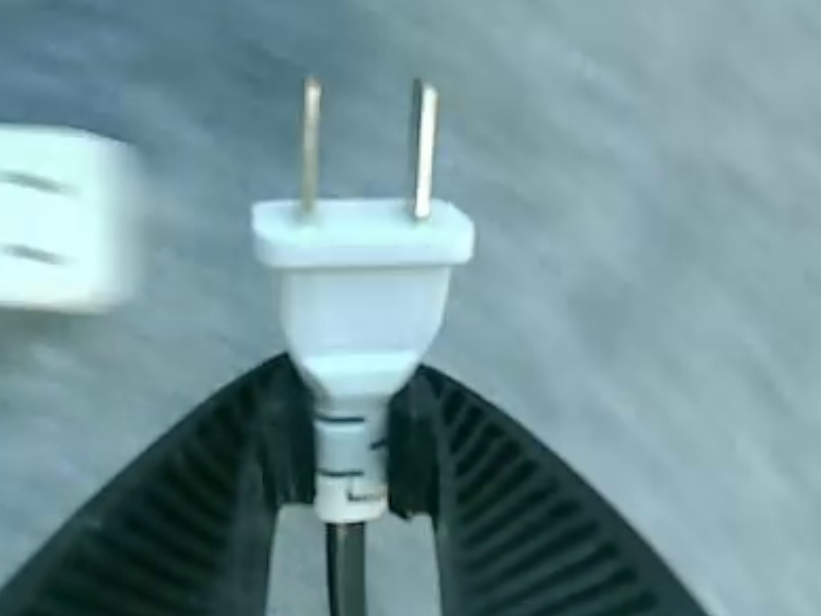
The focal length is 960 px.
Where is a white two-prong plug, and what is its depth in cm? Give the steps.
Pixel: (362, 267)
Edges: (281, 314), (452, 274)
Span in the image = sqrt((452 - 281)^2 + (314 - 274)^2) = 176 px
Real span: about 2.2 cm
Depth = focal length * real span / span in the image = 960 * 2.2 / 176 = 12.0 cm
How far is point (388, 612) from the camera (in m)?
0.20
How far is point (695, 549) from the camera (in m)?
0.20
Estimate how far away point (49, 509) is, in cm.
19.6
